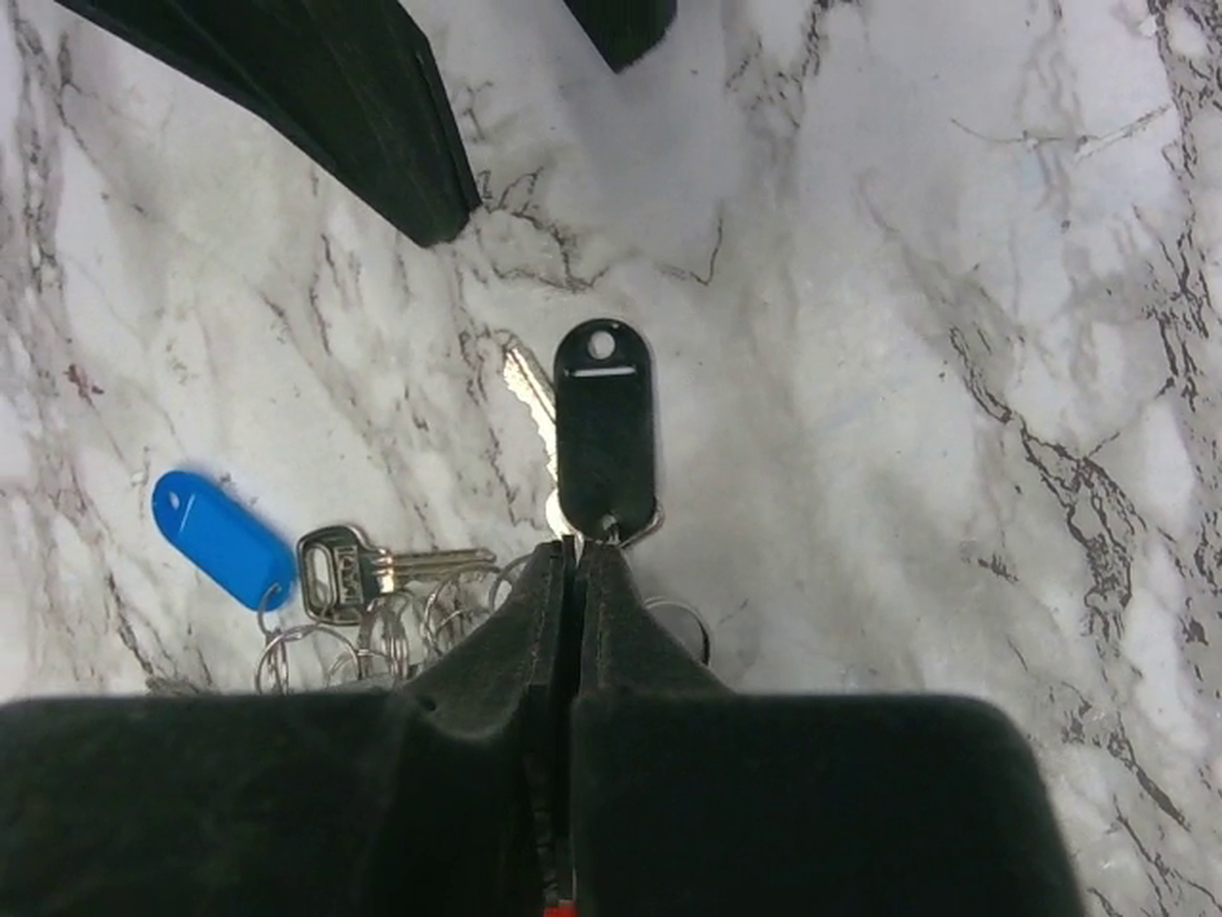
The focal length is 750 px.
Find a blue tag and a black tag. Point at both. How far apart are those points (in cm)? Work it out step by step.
Blue tag: at (218, 537), depth ~ 19.6 cm
Black tag: at (604, 428), depth ~ 16.8 cm
Gap across the image ~ 10.6 cm
Depth gap = 19.6 - 16.8 = 2.8 cm
Distance = sqrt(gap across the image**2 + depth gap**2) = sqrt(10.6**2 + 2.8**2) = 11.0 cm
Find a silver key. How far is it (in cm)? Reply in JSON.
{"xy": [363, 566], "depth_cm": 18.7}
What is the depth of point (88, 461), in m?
0.21
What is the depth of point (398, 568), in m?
0.18
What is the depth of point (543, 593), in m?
0.11
